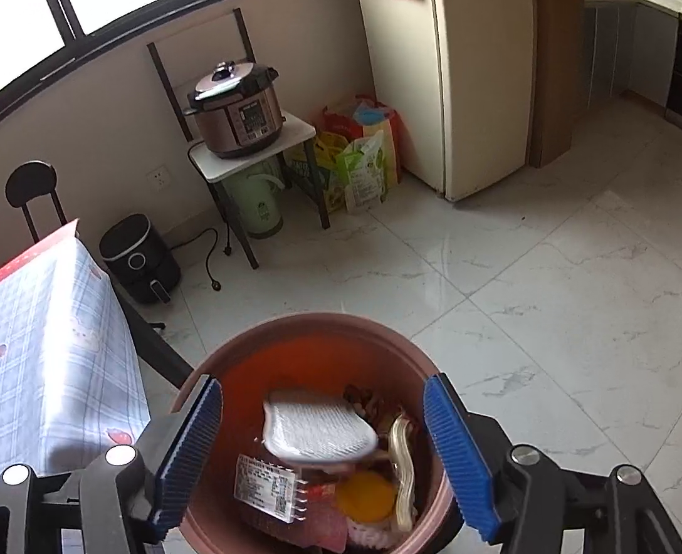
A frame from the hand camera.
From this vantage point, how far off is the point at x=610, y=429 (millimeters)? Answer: 825
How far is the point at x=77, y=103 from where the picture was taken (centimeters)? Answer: 103.6
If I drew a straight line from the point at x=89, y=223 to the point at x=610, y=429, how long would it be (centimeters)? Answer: 198.2
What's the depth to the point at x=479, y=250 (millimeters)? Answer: 1329
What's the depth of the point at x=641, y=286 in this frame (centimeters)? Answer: 109.4
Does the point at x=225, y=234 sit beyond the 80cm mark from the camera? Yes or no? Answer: Yes
